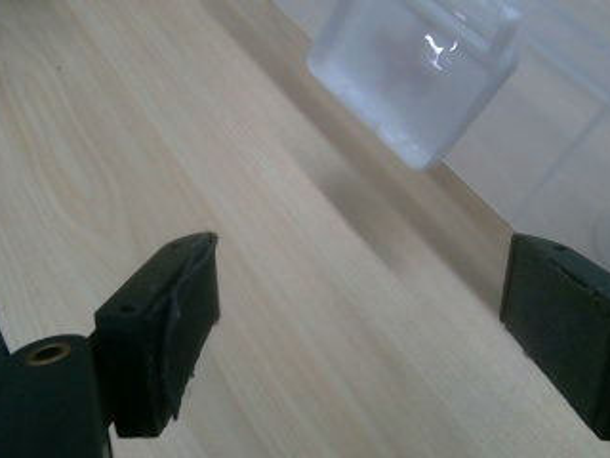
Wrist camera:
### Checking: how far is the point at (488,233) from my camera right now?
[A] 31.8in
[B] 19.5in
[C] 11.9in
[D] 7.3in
[D] 7.3in

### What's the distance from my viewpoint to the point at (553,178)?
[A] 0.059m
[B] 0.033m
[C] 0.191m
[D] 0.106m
[C] 0.191m

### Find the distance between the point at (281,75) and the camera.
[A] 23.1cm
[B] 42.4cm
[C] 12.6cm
[A] 23.1cm

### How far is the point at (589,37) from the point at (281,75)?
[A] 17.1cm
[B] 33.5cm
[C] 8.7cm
[A] 17.1cm

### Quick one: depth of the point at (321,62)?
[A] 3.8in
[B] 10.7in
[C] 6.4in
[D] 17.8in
[C] 6.4in

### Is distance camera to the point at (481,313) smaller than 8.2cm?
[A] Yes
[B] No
[B] No

